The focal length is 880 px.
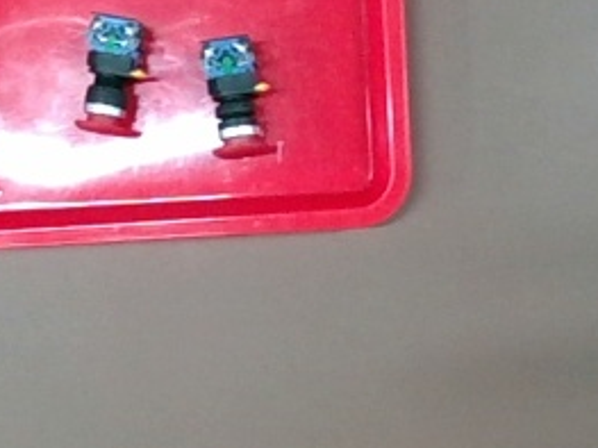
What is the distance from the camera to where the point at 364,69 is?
627mm

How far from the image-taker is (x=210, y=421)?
25.48 inches

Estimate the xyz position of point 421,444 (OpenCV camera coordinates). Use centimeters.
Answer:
(9.1, 16.4, 64.2)

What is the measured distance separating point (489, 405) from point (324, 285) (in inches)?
5.95

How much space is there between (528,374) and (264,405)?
0.639 ft

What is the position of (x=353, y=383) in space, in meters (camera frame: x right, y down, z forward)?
(0.040, 0.118, 0.641)

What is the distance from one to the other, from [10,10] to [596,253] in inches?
17.70

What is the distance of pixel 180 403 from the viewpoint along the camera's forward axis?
2.123 ft

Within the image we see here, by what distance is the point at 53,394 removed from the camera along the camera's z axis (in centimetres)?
65.0

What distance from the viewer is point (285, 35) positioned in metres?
0.628

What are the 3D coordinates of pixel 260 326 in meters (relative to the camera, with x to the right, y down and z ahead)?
(-0.028, 0.076, 0.642)

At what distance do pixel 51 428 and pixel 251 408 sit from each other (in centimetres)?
15.2

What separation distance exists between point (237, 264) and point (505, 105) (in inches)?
8.66

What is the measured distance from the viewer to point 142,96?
636 millimetres

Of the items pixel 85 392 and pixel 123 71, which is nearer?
pixel 123 71

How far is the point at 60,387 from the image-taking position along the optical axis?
25.59 inches

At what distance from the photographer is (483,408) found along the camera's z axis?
0.638 metres

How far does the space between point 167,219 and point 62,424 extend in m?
0.178

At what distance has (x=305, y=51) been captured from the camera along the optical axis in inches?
24.74
